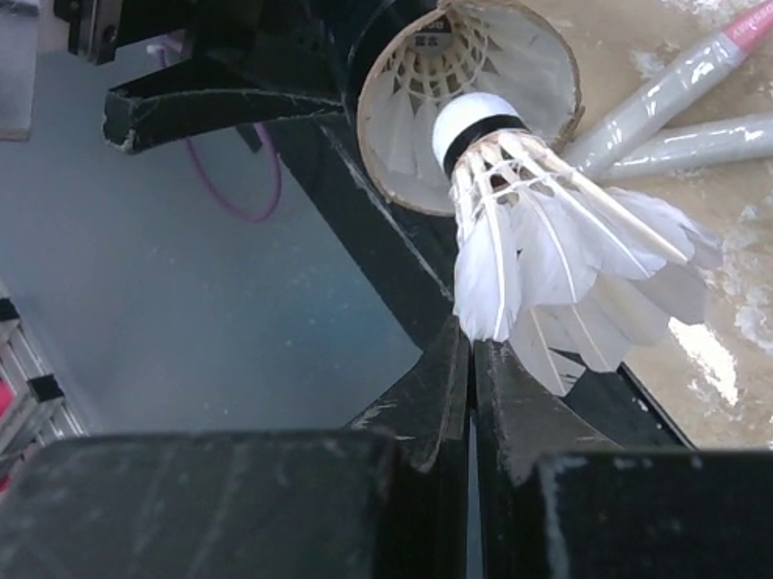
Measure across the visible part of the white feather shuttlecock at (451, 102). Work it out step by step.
Physical size ~ 6.4 cm
Edge pixels: (365, 158), (558, 34)
Size in the image = sqrt((558 - 365)**2 + (158 - 34)**2) = 229 px
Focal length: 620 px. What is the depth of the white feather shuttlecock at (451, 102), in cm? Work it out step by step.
Depth = focal length * physical size / size in the image = 620 * 6.4 / 229 = 17.3 cm
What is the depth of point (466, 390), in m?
0.097
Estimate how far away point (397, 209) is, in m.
0.467
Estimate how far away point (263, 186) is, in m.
0.521
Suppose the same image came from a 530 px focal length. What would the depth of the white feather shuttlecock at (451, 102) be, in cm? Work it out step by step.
Depth = focal length * physical size / size in the image = 530 * 6.4 / 229 = 14.8 cm
